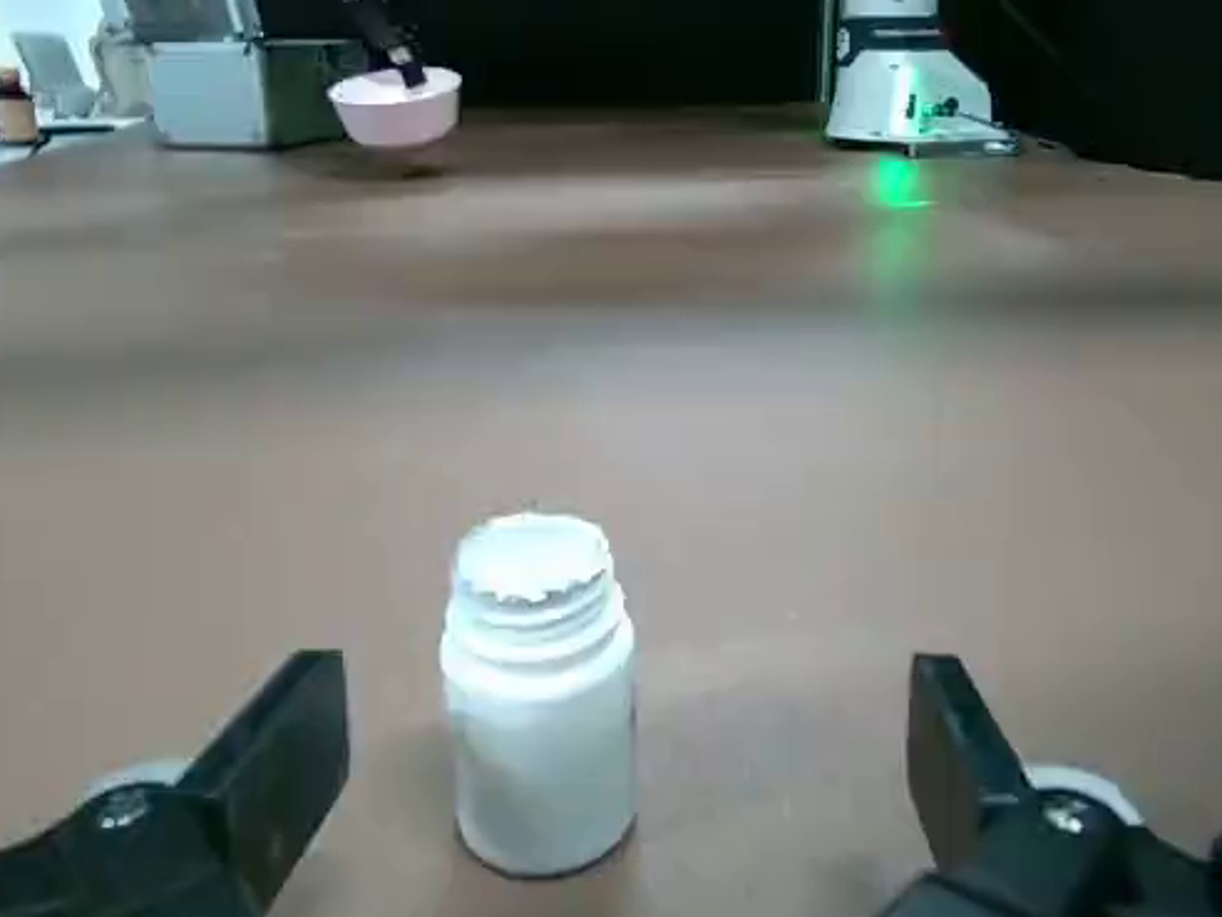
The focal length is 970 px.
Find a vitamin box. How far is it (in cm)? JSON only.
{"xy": [542, 702], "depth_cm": 15.2}
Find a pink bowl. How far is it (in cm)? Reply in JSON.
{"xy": [396, 110], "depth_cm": 84.8}
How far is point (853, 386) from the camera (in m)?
0.389
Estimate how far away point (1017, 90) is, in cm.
118.5
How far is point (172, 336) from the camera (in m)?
0.452
